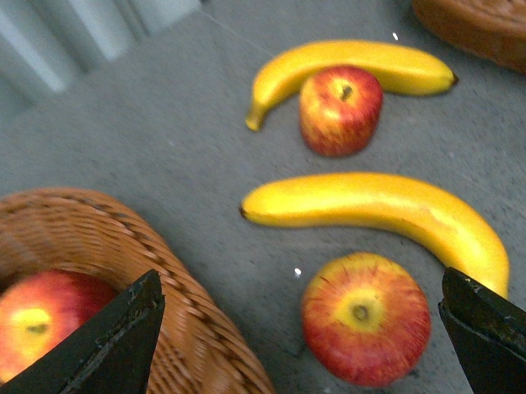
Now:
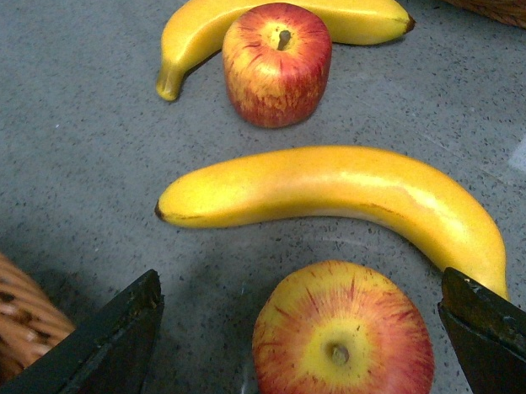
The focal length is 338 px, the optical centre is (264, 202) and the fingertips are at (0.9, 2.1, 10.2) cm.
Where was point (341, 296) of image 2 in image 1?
[366, 273]
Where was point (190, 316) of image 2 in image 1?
[256, 290]
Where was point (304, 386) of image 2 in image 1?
[334, 327]
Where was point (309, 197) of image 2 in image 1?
[354, 210]
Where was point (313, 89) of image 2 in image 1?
[365, 130]
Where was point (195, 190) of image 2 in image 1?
[269, 196]
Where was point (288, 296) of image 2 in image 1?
[330, 270]
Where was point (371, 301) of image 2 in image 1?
[387, 279]
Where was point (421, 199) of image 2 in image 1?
[441, 218]
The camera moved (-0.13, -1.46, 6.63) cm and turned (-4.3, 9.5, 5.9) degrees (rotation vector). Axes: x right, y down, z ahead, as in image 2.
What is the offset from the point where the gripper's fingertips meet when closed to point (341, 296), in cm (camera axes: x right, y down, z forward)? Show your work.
Match in image 1: (366, 273)
Lens distortion: small
Corrected for the turn = (366, 273) rotated by (4.3, -9.5, -5.9) degrees = (312, 237)
Shift in y = 237 - 296 = -59 px
Pixels from centre = 237 - 202 = 35 px
Depth = (focal length · move down - pixels from centre · move ahead) / shift = (338 · (-1.46) - 35 · 6.63) / (-59) = (-493.48 - 232.05) / (-59) = -725.53 / (-59) = 12.3 cm
Right of the camera = (x - centre x) · depth / focal length = (341 - 264) · 12.3 / 338 = 2.8 cm
Down from the camera = (y - centre y) · depth / focal length = (296 - 202) · 12.3 / 338 = 3.4 cm
From the fingertips = (right, down, depth) - fingertips = (2.8, 3.4, 12.3) - (0.9, 2.1, 10.2) = (1.9, 1.3, 2.1) cm
Between the fingers? no
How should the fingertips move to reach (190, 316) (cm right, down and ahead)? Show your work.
Match in image 1: (256, 290)
Lens distortion: small
Corrected for the turn = (256, 290) rotated by (4.3, -9.5, -5.9) degrees = (208, 268)
Shift in y = 268 - 316 = -48 px
Pixels from centre = 268 - 202 = 66 px
Depth = (focal length · move down - pixels from centre · move ahead) / shift = (338 · (-1.46) - 66 · 6.63) / (-48) = (-493.48 - 437.58) / (-48) = -931.06 / (-48) = 19.4 cm
Right of the camera = (x - centre x) · depth / focal length = (190 - 264) · 19.4 / 338 = -4.2 cm
Down from the camera = (y - centre y) · depth / focal length = (316 - 202) · 19.4 / 338 = 6.5 cm
From the fingertips = (right, down, depth) - fingertips = (-4.2, 6.5, 19.4) - (0.9, 2.1, 10.2) = (-5.1, 4.4, 9.2) cm
Between the fingers? no
